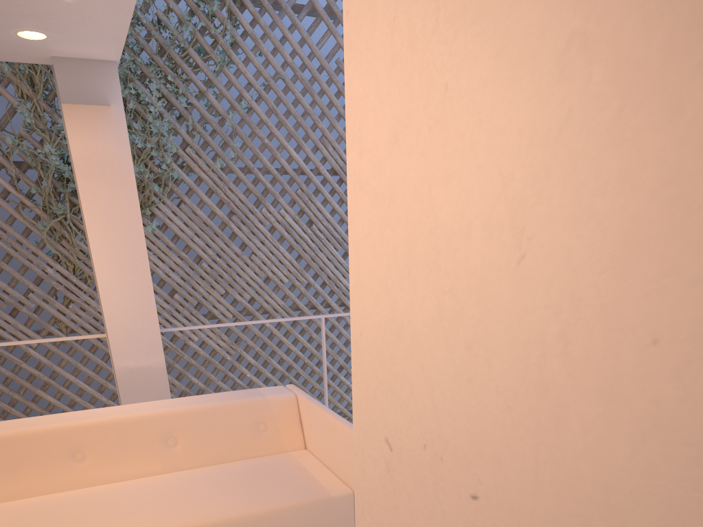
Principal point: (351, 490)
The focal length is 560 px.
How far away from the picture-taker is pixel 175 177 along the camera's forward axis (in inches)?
116

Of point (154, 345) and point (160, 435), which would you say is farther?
point (154, 345)

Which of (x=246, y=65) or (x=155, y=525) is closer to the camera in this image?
(x=155, y=525)

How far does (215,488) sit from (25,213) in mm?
3693

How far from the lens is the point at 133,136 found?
2.65 meters

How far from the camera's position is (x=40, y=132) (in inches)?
102

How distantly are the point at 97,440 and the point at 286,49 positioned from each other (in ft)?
13.6

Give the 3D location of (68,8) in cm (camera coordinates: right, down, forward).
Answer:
(-55, -93, 110)

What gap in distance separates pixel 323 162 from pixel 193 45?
2.87ft

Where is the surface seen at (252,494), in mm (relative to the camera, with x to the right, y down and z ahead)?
(-229, 9, 1305)

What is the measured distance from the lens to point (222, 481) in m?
1.37

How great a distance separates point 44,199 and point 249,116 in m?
1.19

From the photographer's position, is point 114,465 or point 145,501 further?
point 114,465

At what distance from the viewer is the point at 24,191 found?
382 centimetres

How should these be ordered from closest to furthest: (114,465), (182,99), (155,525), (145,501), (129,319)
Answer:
(155,525), (145,501), (114,465), (129,319), (182,99)

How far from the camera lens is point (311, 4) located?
307 centimetres

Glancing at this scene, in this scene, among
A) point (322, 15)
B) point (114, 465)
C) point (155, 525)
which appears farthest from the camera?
point (322, 15)

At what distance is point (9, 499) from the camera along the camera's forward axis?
52.4 inches

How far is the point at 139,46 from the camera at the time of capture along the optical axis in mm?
2706

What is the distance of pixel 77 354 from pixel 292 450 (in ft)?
11.4

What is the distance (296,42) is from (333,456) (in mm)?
2861

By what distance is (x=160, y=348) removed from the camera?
5.70ft

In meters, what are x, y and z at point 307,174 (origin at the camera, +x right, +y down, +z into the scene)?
(-0.26, -1.86, 3.33)
